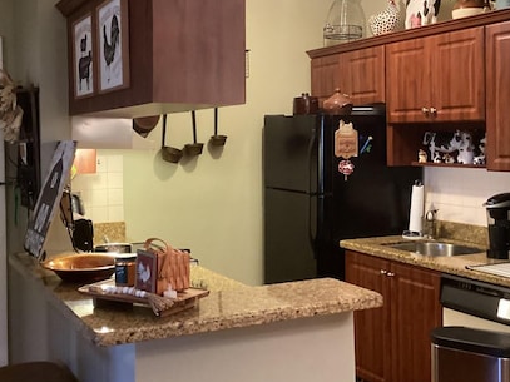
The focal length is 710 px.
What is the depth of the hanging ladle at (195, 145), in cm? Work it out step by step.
Edge pixels: (195, 111), (186, 156)
Real size parallel to the image plane ≈ 29.2 cm
Apparent size = √((195 − 186)² + (156 − 111)²) = 46 px
Depth = focal length × real size ÷ apparent size = 710 × 29.2 ÷ 46 = 450.7 cm
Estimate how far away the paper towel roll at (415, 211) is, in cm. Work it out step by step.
Edge pixels: (419, 181), (414, 234)
Real size parallel to the image plane ≈ 31.1 cm
Apparent size = √((419 − 414)² + (234 − 181)²) = 53 px
Depth = focal length × real size ÷ apparent size = 710 × 31.1 ÷ 53 = 416.6 cm
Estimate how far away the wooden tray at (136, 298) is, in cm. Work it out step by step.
Edge pixels: (78, 289), (208, 294)
Real size parallel to the image plane ≈ 37.1 cm
Apparent size = √((208 − 78)² + (294 − 289)²) = 130 px
Depth = focal length × real size ÷ apparent size = 710 × 37.1 ÷ 130 = 202.6 cm
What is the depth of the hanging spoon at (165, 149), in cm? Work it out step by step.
Edge pixels: (162, 116), (180, 160)
Real size parallel to the image plane ≈ 29.0 cm
Apparent size = √((180 − 162)² + (160 − 116)²) = 48 px
Depth = focal length × real size ÷ apparent size = 710 × 29.0 ÷ 48 = 429.0 cm
